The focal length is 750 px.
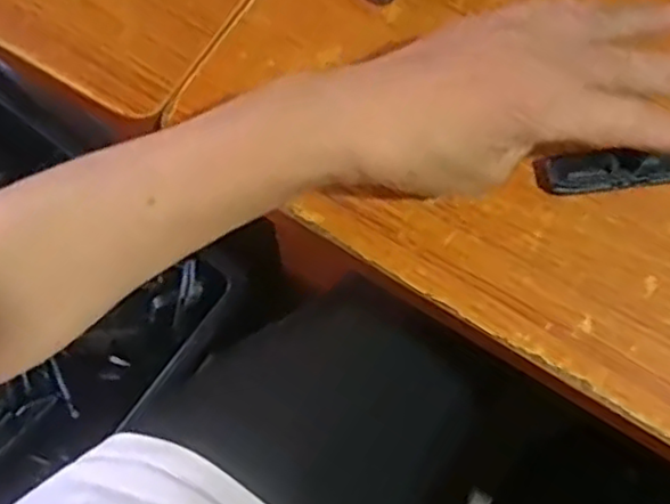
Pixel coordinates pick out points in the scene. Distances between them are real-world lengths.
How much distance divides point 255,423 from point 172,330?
8.84 inches

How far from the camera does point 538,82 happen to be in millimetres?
316

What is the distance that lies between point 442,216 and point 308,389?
6.32 inches

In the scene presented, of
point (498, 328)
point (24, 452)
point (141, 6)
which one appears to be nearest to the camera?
point (498, 328)

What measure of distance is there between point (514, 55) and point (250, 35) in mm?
155

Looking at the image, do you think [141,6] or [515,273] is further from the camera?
[141,6]

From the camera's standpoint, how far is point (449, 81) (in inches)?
12.23

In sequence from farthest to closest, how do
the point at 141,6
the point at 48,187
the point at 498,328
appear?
the point at 141,6
the point at 498,328
the point at 48,187

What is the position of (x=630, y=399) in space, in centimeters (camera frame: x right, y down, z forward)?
(13.8, 6.9, 35.2)

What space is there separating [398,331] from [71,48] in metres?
0.25

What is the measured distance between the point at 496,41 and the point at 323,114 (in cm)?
8.3

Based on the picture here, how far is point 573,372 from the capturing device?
354mm

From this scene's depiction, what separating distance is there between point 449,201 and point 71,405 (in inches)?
16.92

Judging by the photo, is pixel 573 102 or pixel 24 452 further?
pixel 24 452

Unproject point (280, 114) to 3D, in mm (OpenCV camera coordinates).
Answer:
(-22, -57, 309)

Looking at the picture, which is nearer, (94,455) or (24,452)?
(94,455)

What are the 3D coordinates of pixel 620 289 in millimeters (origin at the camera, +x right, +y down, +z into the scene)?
(139, 18, 365)

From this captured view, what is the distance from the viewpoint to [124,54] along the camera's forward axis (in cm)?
41.0

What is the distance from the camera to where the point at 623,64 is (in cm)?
32.5

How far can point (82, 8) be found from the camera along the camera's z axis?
1.375 feet

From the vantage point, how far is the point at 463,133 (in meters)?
0.31

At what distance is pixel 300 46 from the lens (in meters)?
0.40

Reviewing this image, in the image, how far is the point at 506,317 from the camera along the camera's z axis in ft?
1.19
